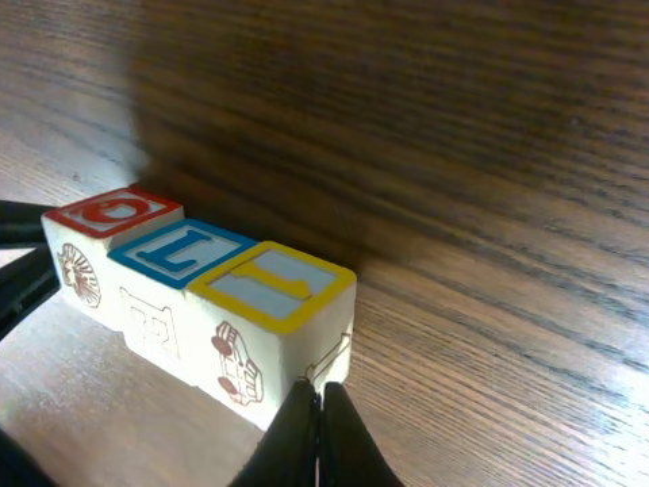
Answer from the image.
true distance the point at x=407, y=383 to the yellow block near x=273, y=290: 48 mm
line length the point at x=398, y=23 to the point at x=607, y=401: 89 mm
spatial distance the point at x=315, y=223 to the point at x=223, y=353: 39 mm
the yellow block near x=273, y=290 depth (from camera): 99 mm
